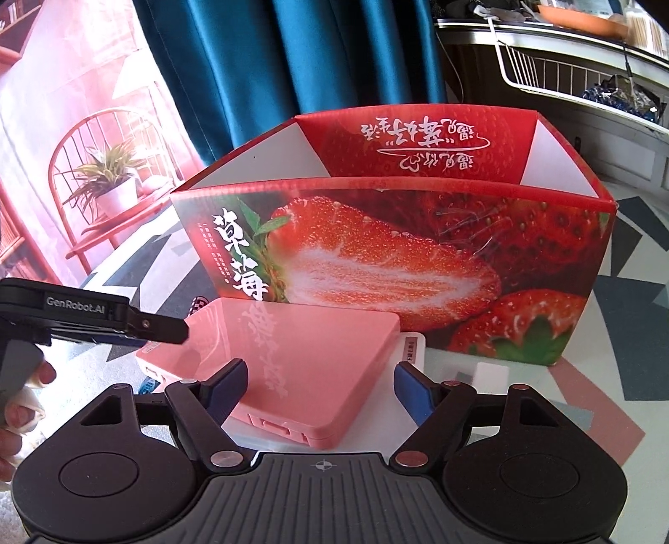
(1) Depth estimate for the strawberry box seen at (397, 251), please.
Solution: 17.0cm
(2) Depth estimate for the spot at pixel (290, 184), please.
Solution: 16.9cm
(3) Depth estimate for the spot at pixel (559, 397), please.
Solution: 15.9cm
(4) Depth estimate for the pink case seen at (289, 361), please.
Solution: 15.6cm
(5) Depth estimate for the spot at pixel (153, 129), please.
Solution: 76.6cm
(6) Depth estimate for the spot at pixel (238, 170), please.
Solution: 29.0cm
